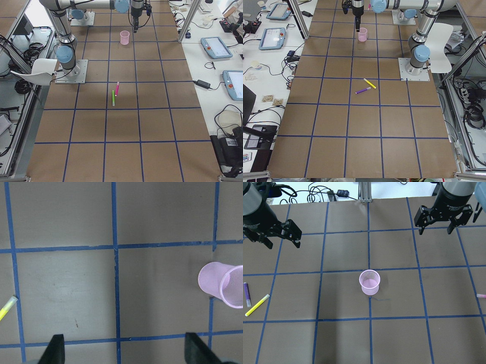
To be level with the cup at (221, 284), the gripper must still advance 23.2 cm.
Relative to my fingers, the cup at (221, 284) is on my right.
